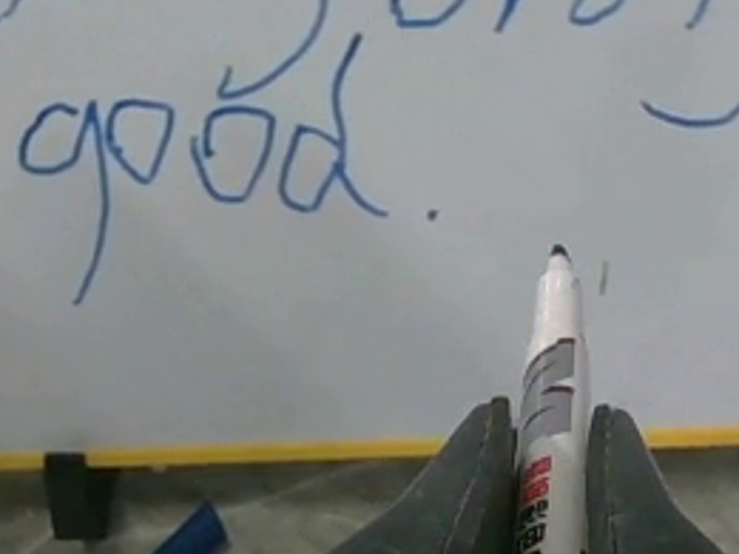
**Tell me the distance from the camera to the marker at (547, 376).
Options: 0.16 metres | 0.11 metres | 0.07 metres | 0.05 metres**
0.16 metres

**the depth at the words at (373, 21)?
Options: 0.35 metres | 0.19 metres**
0.35 metres

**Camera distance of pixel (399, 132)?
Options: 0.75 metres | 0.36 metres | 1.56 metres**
0.36 metres

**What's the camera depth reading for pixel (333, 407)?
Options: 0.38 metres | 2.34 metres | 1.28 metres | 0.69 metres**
0.38 metres

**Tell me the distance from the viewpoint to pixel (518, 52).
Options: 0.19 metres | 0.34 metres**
0.34 metres

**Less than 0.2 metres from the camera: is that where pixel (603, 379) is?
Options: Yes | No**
No

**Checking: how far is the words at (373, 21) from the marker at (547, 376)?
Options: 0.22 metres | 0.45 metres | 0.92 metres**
0.22 metres

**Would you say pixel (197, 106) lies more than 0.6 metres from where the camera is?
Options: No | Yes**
No

